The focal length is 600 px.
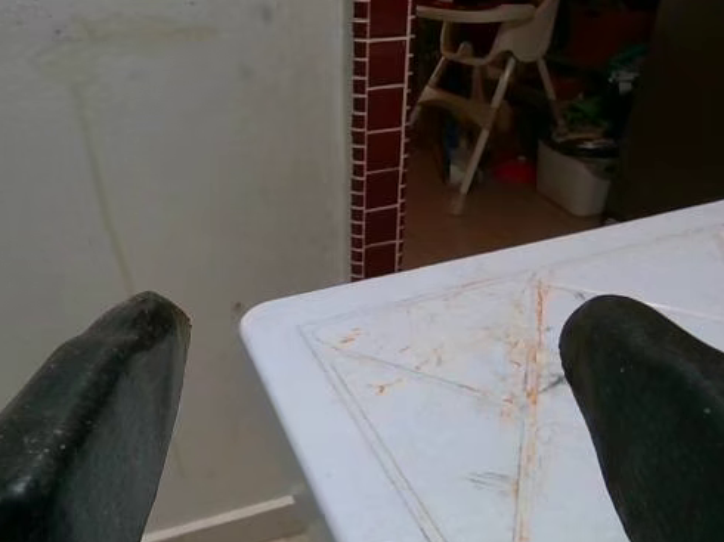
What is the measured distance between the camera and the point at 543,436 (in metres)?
0.249

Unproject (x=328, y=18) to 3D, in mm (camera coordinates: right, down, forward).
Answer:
(-38, -275, 655)

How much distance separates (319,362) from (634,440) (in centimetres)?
21.6

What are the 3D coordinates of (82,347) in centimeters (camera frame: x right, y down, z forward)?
(-3.6, 1.0, 7.4)

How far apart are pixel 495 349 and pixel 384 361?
5.7 cm

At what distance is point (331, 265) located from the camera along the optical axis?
80.3 cm

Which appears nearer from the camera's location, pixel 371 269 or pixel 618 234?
pixel 618 234

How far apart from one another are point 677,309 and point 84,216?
1.916 feet

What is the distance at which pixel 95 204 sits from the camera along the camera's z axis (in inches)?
25.58

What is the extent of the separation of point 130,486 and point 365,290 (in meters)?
0.276

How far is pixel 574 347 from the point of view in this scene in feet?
0.334

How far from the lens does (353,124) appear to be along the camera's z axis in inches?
27.59

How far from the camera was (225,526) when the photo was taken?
920 mm

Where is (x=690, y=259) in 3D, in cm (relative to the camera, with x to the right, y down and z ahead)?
(20.6, -0.7, 38.7)

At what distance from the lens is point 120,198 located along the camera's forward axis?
65.7 centimetres

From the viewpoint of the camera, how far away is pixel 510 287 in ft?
1.150

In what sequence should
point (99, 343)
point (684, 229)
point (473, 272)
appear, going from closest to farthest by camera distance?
point (99, 343) → point (473, 272) → point (684, 229)

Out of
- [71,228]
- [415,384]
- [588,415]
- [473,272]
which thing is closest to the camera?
[588,415]

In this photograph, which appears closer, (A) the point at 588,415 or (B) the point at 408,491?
(A) the point at 588,415

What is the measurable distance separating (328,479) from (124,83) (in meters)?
0.524

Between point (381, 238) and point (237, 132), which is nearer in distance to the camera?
point (237, 132)

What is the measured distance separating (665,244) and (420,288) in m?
0.177

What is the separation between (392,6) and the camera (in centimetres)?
64.7
